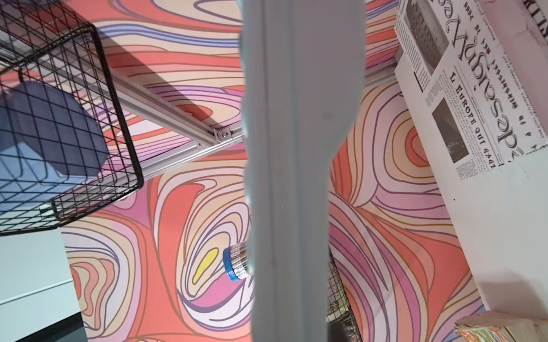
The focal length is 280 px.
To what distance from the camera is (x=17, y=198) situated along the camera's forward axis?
0.623 ft

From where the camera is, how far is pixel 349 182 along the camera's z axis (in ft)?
2.142

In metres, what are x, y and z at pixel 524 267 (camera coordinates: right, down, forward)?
(0.355, 0.128, 0.343)

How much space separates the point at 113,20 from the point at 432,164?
578 mm

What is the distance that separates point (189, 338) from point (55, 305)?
5.650ft

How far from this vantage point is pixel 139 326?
72.9 cm

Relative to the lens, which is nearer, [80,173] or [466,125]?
[80,173]

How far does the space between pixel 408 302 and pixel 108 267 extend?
75.7 centimetres

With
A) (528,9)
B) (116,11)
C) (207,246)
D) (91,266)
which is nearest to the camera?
(528,9)

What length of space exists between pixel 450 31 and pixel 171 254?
71.8 cm

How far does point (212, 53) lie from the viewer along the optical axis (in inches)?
17.22

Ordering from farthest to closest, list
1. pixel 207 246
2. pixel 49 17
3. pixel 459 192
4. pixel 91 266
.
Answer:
pixel 91 266 → pixel 207 246 → pixel 459 192 → pixel 49 17

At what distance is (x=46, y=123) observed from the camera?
18.5cm

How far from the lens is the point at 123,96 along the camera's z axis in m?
0.395

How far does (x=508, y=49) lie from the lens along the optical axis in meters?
0.222

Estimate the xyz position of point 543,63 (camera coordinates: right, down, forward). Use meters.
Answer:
(0.232, -0.086, 0.212)

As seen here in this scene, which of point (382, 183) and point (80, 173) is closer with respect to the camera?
point (80, 173)

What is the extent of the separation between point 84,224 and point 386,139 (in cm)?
80.9

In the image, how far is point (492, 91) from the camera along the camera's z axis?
0.251 metres

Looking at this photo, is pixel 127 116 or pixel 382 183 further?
pixel 382 183

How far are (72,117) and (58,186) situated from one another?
0.152 feet

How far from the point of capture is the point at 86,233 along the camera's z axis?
0.786 meters

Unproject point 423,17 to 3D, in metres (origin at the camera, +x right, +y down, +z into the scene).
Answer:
(0.191, -0.183, 0.336)
